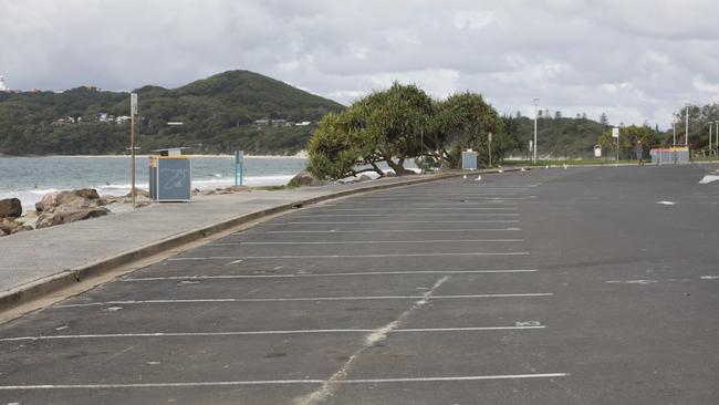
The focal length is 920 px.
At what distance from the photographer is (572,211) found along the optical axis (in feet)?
74.0

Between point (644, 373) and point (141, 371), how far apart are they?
148 inches

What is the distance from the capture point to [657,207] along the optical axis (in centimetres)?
2356

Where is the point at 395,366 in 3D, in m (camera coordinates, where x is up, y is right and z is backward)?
(-1.25, 0.27, -7.02)

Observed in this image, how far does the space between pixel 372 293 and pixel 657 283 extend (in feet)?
11.2

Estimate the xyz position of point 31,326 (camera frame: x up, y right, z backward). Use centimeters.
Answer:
(-122, -321, -901)

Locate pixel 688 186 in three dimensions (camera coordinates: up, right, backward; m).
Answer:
(0.60, 12.39, -34.69)

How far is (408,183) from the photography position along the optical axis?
1612 inches

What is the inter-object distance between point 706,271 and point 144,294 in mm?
7100

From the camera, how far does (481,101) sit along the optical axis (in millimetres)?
64375

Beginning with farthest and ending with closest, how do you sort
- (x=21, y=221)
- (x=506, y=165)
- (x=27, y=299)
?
(x=506, y=165), (x=21, y=221), (x=27, y=299)

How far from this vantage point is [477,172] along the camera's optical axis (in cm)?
5462

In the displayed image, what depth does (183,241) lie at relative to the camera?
643 inches

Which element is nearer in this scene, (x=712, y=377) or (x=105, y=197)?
(x=712, y=377)

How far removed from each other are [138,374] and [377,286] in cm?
471

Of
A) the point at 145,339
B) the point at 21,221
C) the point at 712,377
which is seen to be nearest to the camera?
the point at 712,377

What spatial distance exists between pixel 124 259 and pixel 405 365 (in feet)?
24.9

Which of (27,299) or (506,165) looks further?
(506,165)

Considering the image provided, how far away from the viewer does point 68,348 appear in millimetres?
8023

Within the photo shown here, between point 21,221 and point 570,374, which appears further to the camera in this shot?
point 21,221

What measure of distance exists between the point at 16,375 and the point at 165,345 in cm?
135

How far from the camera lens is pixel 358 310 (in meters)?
9.57

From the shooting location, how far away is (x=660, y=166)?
69.1 metres
